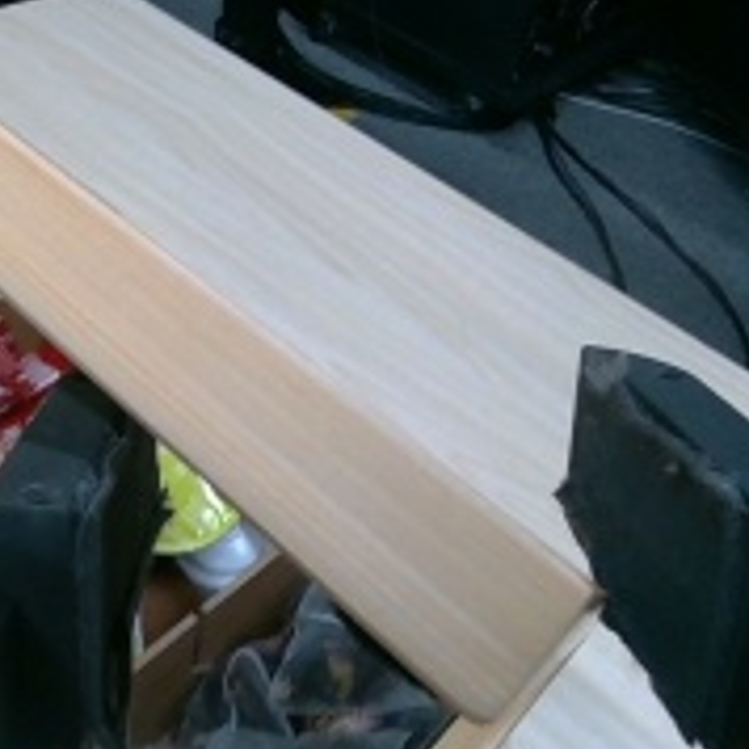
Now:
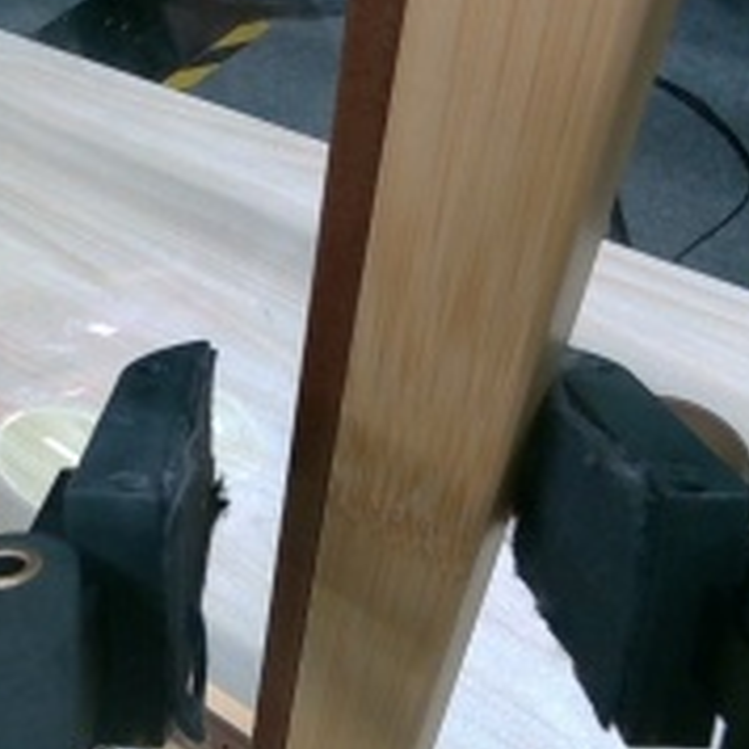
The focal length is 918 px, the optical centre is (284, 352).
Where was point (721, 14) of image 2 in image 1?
[748, 216]
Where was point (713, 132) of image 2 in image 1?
[721, 313]
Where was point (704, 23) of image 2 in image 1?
[733, 219]
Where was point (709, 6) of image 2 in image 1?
[739, 206]
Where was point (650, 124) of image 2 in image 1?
[671, 293]
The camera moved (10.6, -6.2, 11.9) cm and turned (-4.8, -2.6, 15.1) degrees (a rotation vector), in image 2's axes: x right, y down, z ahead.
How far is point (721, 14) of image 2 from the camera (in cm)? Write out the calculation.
Same point in image 1: (748, 216)
Lens distortion: small
Corrected for the turn = (748, 216) rotated by (4.8, 2.6, -15.1) degrees = (747, 5)
Disparity in x = 747 − 721 = 26 px
Pixels from centre = 747 − 284 = 463 px
Depth = (focal length × move right − pixels from centre × move ahead) / disparity = (918 × 10.6 − 463 × 11.9) / 26 = (9730.8 − 5509.7) / 26 = 4221.1 / 26 = 162.4 cm
